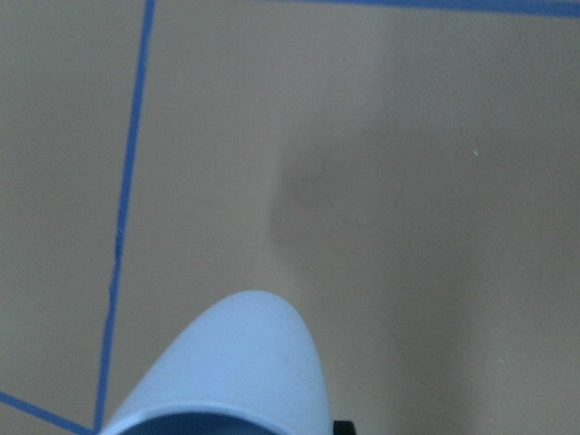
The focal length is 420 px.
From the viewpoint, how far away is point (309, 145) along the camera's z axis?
1.003 feet

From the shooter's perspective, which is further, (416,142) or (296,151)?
(296,151)

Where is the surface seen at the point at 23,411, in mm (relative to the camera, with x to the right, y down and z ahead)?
(-260, 191, 404)

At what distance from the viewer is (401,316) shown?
0.29 m

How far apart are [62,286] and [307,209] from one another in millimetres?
243

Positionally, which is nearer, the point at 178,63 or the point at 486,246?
the point at 486,246

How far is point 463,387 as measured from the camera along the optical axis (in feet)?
0.94

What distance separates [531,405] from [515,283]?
0.268 feet

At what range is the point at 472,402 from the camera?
0.933 feet

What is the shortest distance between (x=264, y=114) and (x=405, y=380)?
218 mm

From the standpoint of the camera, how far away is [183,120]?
1.104 ft

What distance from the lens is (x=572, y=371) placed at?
10.50 inches

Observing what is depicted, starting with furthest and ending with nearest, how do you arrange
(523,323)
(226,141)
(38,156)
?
(38,156) → (226,141) → (523,323)

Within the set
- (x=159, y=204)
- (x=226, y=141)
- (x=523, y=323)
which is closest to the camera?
(x=523, y=323)

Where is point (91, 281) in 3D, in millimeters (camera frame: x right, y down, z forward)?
(-176, 58, 371)

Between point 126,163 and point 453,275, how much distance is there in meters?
0.27

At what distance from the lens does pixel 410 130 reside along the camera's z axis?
0.29 metres

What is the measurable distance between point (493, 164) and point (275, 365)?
0.21 metres

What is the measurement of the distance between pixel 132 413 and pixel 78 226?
10.74 inches

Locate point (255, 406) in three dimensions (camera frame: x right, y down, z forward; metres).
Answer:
(-0.012, 0.063, 0.137)

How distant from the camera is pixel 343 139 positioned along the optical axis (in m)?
0.30

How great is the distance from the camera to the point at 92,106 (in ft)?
1.20

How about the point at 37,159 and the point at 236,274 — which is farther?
the point at 37,159
